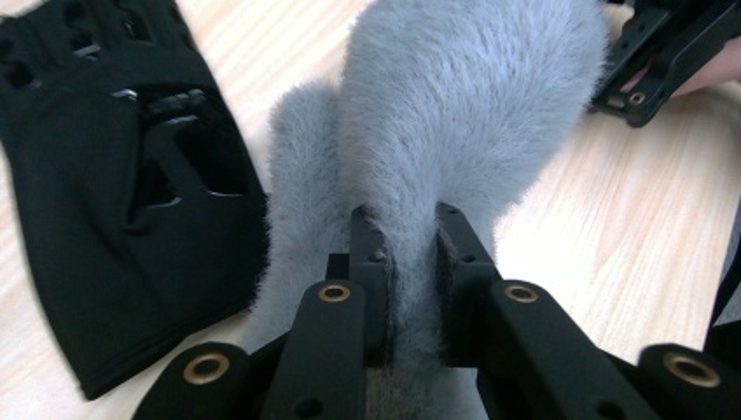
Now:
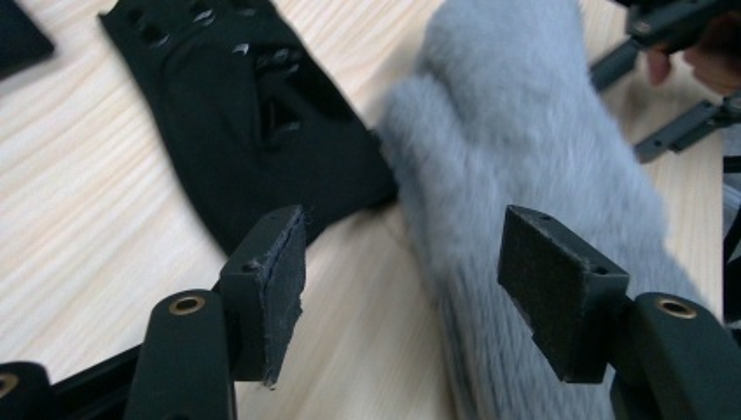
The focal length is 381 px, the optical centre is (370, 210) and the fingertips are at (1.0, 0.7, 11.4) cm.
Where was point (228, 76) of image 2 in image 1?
[105, 132]
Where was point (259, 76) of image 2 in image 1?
[145, 129]
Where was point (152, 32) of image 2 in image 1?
[23, 71]
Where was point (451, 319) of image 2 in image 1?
out of view
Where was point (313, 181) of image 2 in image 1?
[182, 272]
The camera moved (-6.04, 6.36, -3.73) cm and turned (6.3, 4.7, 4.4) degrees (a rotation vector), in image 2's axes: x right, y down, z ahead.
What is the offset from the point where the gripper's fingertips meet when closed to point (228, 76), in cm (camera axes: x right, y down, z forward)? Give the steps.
Match in image 1: (105, 132)
Lens distortion: small
Corrected for the turn = (105, 132) rotated by (-6.3, -4.7, -4.4) degrees = (56, 194)
Shift in x = 56 − 228 = -172 px
Pixels from centre = 56 − 370 = -314 px
Depth = (focal length × move right − pixels from centre × move ahead) / shift = (381 × (-6.04) − (-314) × (-3.73)) / (-172) = (-2301.24 − 1171.22) / (-172) = -3472.46 / (-172) = 20.2 cm
Right of the camera = (x − centre x) × depth / focal length = (228 − 370) × 20.2 / 381 = -7.5 cm
Down from the camera = (y − centre y) × depth / focal length = (76 − 210) × 20.2 / 381 = -7.1 cm
From the fingertips = (right, down, depth) − fingertips = (-7.5, -7.1, 20.2) − (1.0, 0.7, 11.4) = (-8.5, -7.8, 8.8) cm
Between the fingers? no
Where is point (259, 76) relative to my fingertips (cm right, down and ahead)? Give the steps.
Match in image 1: (145, 129)
Lens distortion: small
Corrected for the turn = (145, 129) rotated by (-6.3, -4.7, -4.4) degrees = (100, 188)
Shift in x = 100 − 259 = -159 px
Pixels from centre = 100 − 370 = -270 px
Depth = (focal length × move right − pixels from centre × move ahead) / shift = (381 × (-6.04) − (-270) × (-3.73)) / (-159) = (-2301.24 − 1007.1) / (-159) = -3308.34 / (-159) = 20.8 cm
Right of the camera = (x − centre x) × depth / focal length = (259 − 370) × 20.8 / 381 = -6.1 cm
Down from the camera = (y − centre y) × depth / focal length = (76 − 210) × 20.8 / 381 = -7.3 cm
From the fingertips = (right, down, depth) − fingertips = (-6.1, -7.3, 20.8) − (1.0, 0.7, 11.4) = (-7.1, -8.0, 9.4) cm
Between the fingers? no
